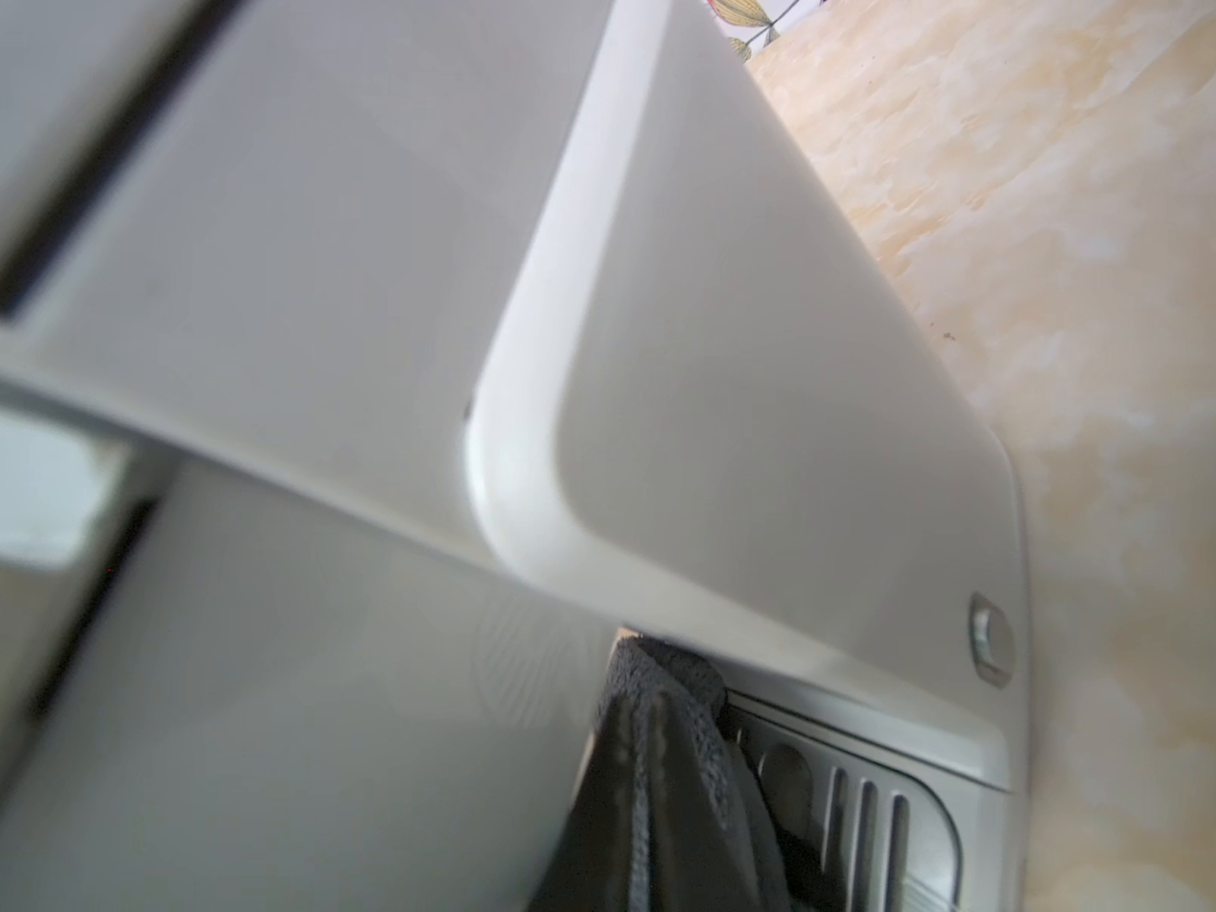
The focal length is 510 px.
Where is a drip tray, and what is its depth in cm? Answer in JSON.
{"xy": [875, 824], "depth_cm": 14.6}
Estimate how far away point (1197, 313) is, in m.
0.17
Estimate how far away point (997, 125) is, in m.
0.24
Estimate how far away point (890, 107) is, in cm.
29.6
